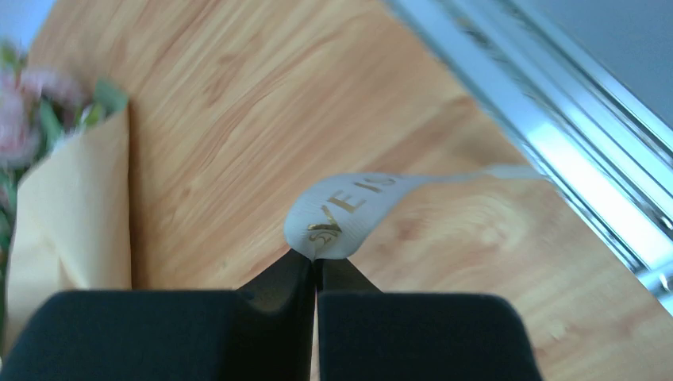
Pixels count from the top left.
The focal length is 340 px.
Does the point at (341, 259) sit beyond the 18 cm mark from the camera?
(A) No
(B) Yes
A
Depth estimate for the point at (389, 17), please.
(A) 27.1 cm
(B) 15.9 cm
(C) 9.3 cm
A
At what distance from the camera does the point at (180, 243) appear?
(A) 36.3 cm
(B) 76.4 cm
A
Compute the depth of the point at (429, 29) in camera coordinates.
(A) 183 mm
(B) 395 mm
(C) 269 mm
C
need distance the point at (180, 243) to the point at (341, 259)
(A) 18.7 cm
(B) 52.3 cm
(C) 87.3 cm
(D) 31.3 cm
D
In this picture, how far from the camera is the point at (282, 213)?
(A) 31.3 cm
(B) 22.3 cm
A
